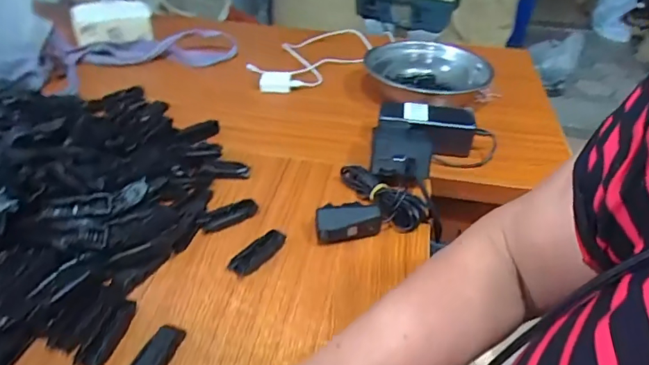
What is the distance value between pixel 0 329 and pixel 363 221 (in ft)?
1.079

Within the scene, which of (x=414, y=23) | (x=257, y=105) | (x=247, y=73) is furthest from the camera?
(x=414, y=23)

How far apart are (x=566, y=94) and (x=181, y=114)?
1.912 m

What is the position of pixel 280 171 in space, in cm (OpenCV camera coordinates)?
(-5.6, -1.4, 59.3)

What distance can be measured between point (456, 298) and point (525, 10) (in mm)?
2492

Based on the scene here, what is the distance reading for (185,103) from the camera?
0.721 meters

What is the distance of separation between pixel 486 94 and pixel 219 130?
43.1 centimetres

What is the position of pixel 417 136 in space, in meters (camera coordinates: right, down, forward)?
(0.112, -0.055, 0.559)

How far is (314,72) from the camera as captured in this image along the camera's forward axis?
2.714 feet

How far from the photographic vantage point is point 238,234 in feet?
1.640

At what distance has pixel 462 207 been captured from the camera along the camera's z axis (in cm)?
62.3

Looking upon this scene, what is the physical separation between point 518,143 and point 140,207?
1.641 ft

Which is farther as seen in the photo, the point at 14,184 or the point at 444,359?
the point at 14,184

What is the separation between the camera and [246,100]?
0.743 meters

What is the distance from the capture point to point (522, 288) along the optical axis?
1.073 feet

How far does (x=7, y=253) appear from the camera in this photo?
0.413 m

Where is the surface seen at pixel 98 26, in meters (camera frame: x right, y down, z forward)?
(-0.416, -0.288, 0.858)

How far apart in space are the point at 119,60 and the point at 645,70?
251.6cm

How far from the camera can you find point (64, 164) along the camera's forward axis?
1.590 ft

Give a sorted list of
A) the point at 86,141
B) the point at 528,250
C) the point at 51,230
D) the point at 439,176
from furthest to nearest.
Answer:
1. the point at 439,176
2. the point at 86,141
3. the point at 51,230
4. the point at 528,250

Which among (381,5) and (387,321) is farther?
(381,5)

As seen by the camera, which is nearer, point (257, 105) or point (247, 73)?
point (257, 105)

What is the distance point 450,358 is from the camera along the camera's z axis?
0.314m
